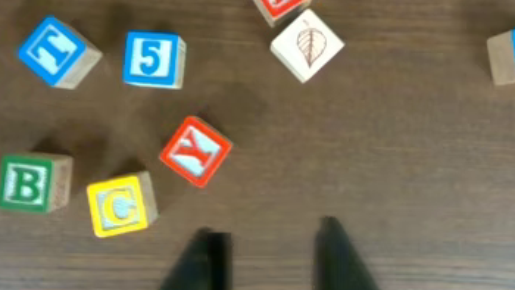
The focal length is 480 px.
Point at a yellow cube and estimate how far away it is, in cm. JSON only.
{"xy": [122, 200], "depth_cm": 27.1}
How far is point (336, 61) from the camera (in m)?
0.306
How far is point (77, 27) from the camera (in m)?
0.310
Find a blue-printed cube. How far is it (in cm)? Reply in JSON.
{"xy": [155, 58], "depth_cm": 27.6}
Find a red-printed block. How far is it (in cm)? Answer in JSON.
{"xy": [197, 149], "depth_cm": 27.1}
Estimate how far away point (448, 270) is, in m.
0.294
